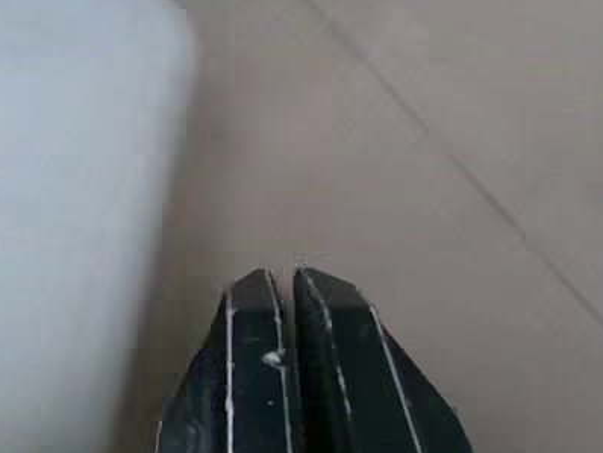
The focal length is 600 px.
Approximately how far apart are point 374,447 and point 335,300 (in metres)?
0.022

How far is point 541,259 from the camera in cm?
12.4

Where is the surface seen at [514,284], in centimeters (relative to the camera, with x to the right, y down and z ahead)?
(4.0, 1.1, 12.0)

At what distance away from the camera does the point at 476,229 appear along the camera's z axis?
0.406ft

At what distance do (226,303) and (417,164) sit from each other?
0.062m

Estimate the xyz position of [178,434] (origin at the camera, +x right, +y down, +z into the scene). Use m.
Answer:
(-0.013, 0.022, 0.063)

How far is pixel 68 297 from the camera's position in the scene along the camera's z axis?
81 mm

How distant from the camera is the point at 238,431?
0.202ft

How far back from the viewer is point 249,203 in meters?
0.116

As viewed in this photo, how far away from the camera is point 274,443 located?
61mm

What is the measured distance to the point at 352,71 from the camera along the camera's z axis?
0.446ft

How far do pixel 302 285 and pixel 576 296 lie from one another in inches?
2.59

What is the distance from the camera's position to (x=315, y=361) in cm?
7.3

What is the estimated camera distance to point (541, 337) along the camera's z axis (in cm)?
11.6

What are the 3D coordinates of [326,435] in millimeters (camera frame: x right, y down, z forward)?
(3, 23, 66)
